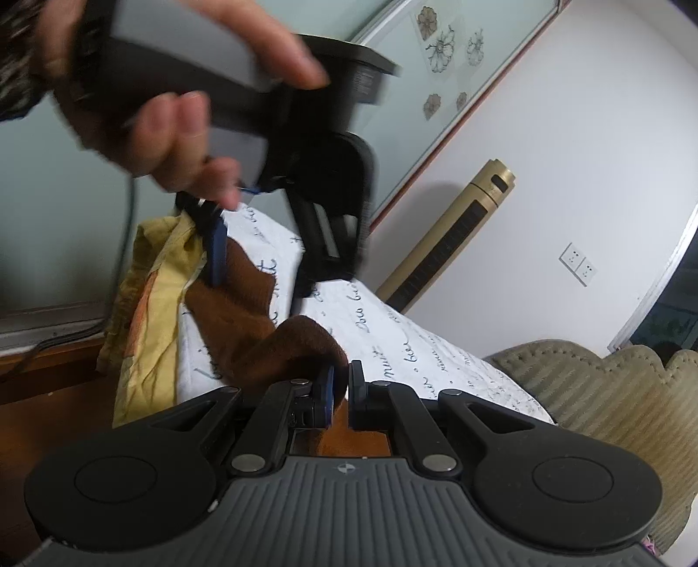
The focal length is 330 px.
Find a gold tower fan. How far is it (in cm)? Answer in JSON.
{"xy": [480, 197], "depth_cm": 97.4}
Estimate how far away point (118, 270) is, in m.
0.520
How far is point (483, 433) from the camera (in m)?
0.064
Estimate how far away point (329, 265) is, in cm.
19.1
